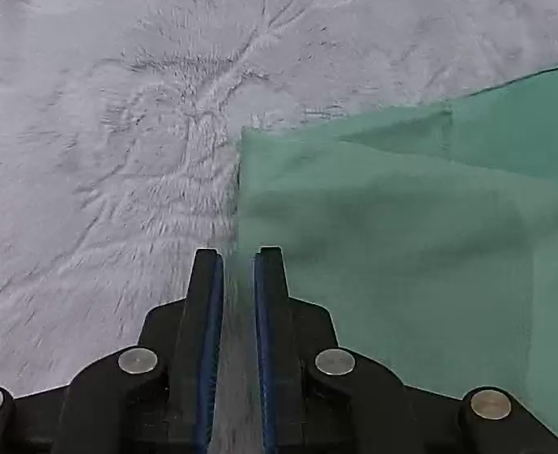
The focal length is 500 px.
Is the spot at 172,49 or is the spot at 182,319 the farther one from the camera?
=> spot at 172,49
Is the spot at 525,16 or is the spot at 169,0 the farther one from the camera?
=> spot at 525,16
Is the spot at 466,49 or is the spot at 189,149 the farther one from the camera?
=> spot at 466,49
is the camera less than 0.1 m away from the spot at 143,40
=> No.
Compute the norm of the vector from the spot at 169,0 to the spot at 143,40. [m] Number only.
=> 0.019
